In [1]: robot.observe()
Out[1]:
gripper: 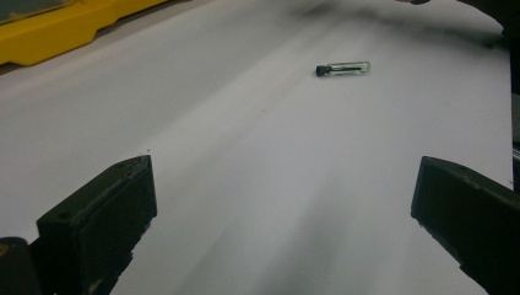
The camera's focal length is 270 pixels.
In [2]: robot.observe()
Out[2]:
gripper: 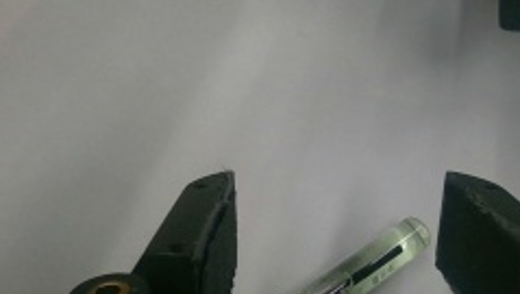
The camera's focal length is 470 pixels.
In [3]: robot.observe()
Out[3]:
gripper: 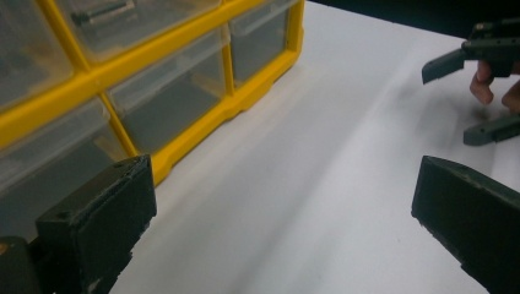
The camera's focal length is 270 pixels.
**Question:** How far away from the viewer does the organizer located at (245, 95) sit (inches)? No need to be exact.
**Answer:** roughly 12 inches

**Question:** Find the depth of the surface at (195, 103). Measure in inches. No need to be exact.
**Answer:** roughly 10 inches

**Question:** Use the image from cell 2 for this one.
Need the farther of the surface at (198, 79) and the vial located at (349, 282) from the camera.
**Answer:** the surface at (198, 79)

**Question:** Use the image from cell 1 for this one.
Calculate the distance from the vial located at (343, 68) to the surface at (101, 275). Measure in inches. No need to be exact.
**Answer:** roughly 9 inches

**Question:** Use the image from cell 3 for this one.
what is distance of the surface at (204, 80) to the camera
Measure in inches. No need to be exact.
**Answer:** roughly 10 inches

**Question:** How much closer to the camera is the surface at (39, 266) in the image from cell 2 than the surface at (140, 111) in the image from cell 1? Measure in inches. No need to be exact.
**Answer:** 2 inches

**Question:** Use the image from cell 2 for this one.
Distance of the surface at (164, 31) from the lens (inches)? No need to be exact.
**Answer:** roughly 7 inches

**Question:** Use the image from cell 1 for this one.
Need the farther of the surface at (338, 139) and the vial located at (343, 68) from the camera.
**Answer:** the vial located at (343, 68)

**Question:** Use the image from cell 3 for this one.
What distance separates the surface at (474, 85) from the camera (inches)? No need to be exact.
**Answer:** roughly 11 inches

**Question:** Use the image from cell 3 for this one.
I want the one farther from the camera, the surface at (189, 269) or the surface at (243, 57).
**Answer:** the surface at (243, 57)

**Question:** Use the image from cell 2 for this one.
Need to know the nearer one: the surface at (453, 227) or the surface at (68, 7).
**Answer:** the surface at (453, 227)

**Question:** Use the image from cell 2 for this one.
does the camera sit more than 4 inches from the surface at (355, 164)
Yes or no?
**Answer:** yes

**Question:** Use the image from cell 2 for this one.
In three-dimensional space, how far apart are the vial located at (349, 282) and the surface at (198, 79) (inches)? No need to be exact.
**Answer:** roughly 4 inches

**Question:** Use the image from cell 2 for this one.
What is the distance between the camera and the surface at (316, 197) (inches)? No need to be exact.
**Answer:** roughly 6 inches

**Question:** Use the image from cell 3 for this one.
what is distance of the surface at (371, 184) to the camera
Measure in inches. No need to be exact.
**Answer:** roughly 10 inches

